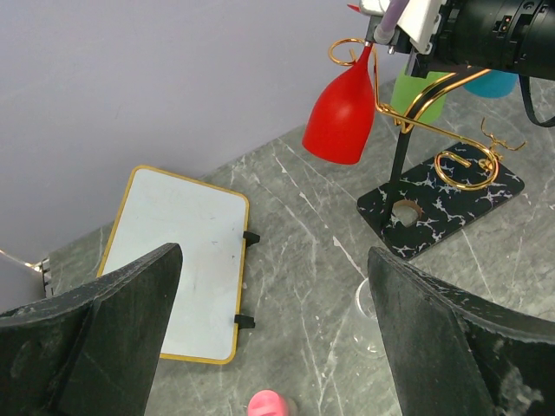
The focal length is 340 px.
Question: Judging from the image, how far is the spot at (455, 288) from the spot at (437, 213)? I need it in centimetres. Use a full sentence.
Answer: A straight line from the spot at (455, 288) to the spot at (437, 213) would be 53 cm long.

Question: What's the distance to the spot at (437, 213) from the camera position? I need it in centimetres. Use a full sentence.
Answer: In this image, the depth of the spot at (437, 213) is roughly 58 cm.

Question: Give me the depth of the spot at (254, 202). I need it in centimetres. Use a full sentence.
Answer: The distance from the camera to the spot at (254, 202) is 67 cm.

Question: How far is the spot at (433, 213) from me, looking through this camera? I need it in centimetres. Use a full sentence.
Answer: The spot at (433, 213) has a depth from the camera of 58 cm.

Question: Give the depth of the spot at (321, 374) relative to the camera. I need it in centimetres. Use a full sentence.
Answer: From the lens, the spot at (321, 374) is about 49 cm away.

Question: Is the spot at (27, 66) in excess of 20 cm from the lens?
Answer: yep

